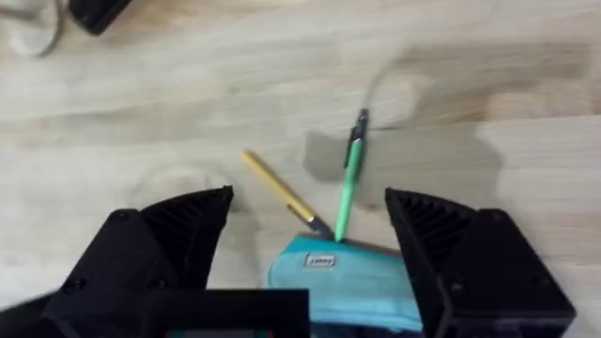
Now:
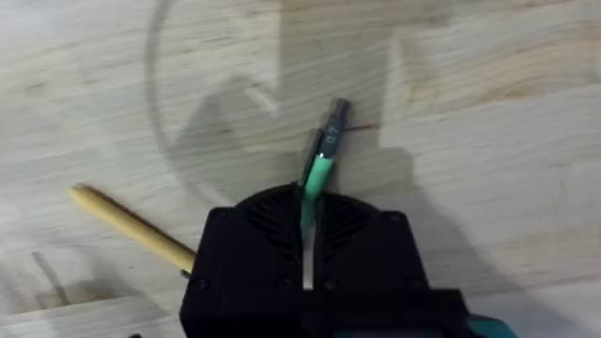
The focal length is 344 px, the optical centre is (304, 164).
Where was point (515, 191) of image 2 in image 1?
[484, 181]
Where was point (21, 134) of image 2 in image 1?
[222, 112]
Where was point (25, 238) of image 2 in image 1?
[207, 166]
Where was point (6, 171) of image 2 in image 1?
[210, 129]
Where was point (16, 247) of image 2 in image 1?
[202, 170]
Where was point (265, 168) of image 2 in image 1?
[333, 145]
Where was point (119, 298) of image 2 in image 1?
[240, 211]
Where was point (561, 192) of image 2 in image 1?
[517, 187]
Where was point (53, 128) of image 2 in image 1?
[237, 110]
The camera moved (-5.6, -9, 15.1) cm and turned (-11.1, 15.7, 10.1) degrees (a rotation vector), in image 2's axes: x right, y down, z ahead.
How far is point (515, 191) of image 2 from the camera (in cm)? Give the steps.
Same point in image 1: (484, 181)
Lens distortion: small
Corrected for the turn = (484, 181) rotated by (11.1, -15.7, -10.1) degrees = (373, 94)
Disparity in x = 373 − 515 = -142 px
Pixels from centre = 373 − 304 = 69 px
Depth = (focal length × move right − pixels from centre × move ahead) ÷ disparity = (344 × (-5.6) − 69 × 15.1) ÷ (-142) = (-1926.4 − 1041.9) ÷ (-142) = -2968.3 ÷ (-142) = 20.9 cm
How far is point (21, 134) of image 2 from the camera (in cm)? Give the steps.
Same point in image 1: (222, 112)
Lens distortion: small
Corrected for the turn = (222, 112) rotated by (11.1, -15.7, -10.1) degrees = (89, 57)
Disparity in y = 57 − 134 = -77 px
Pixels from centre = 57 − 164 = -107 px
Depth = (focal length × move down − pixels from centre × move ahead) ÷ disparity = (344 × (-9) − (-107) × 15.1) ÷ (-77) = (-3096 − (-1615.7)) ÷ (-77) = -1480.3 ÷ (-77) = 19.2 cm
